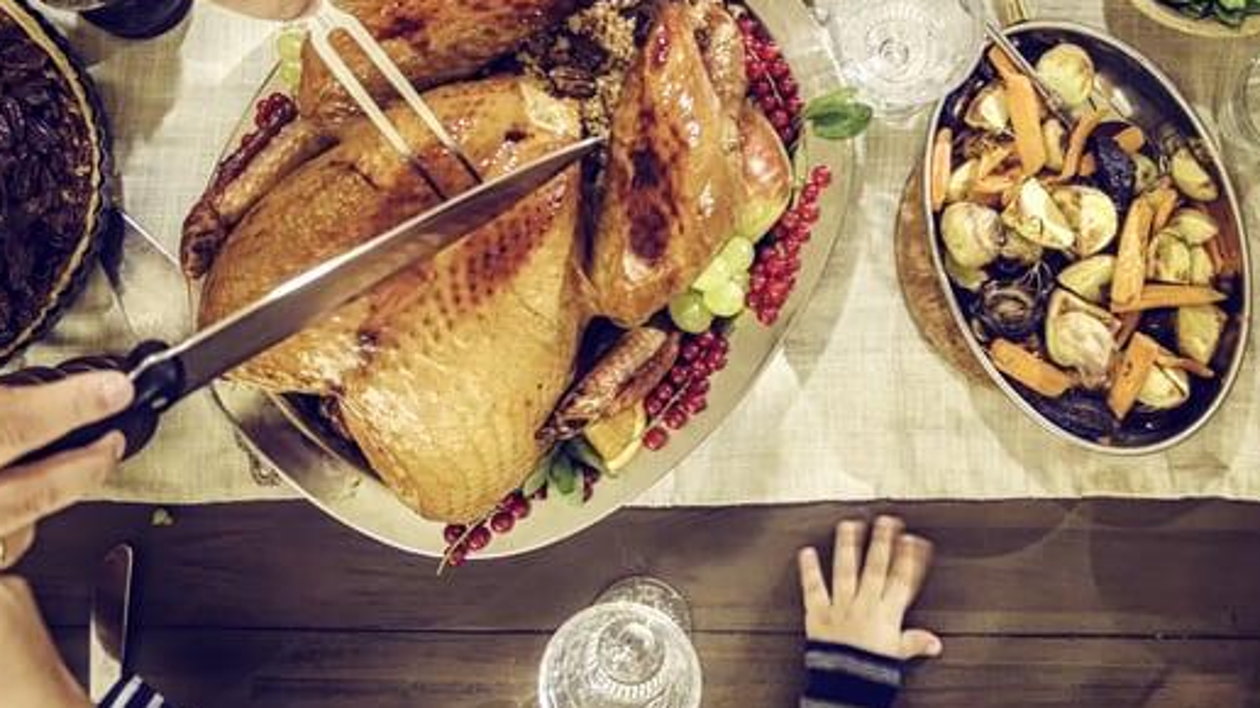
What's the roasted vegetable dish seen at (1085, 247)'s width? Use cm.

17 cm

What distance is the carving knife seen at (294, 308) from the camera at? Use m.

0.96 m

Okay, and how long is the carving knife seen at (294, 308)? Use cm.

35 cm

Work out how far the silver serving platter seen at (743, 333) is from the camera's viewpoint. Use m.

1.05 m

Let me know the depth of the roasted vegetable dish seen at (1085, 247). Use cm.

104 cm

